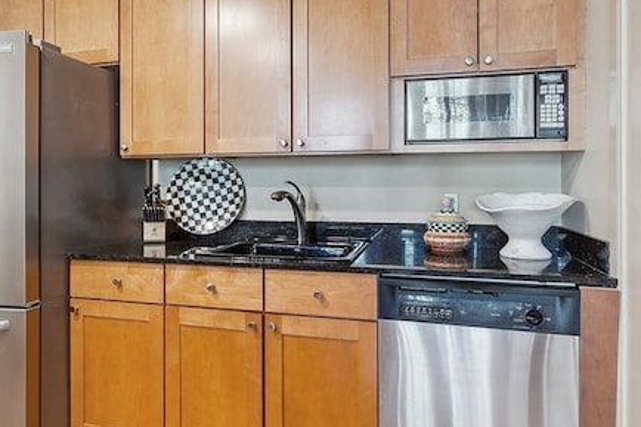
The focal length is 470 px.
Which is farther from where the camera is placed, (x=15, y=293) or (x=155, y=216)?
(x=155, y=216)

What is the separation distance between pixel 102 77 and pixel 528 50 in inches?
72.7

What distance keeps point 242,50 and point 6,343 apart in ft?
4.91

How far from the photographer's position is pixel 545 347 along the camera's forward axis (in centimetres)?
153

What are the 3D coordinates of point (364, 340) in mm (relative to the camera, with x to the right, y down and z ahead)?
(150, 440, 1691)

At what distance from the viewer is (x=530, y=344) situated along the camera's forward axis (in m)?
1.54

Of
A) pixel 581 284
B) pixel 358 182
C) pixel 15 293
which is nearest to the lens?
pixel 581 284

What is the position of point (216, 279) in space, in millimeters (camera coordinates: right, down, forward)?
(-404, 253, 1835)

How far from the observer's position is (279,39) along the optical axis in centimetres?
197

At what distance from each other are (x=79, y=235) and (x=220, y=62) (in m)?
0.98

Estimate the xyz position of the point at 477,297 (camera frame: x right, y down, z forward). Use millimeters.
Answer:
(513, 271, 1578)

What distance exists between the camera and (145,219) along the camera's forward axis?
94.2 inches

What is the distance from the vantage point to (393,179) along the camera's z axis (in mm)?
2282

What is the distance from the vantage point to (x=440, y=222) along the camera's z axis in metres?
2.03

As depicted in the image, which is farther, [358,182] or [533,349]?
[358,182]

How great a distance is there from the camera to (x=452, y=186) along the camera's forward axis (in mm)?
2215

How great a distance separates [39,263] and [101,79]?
0.88m

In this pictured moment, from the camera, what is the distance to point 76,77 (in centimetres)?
197

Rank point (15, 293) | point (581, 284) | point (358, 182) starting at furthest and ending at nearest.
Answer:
point (358, 182) → point (15, 293) → point (581, 284)

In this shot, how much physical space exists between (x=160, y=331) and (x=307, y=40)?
1.34 m

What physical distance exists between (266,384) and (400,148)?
3.46ft

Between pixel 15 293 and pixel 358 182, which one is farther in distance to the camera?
pixel 358 182

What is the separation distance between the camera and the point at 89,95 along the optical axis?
206cm
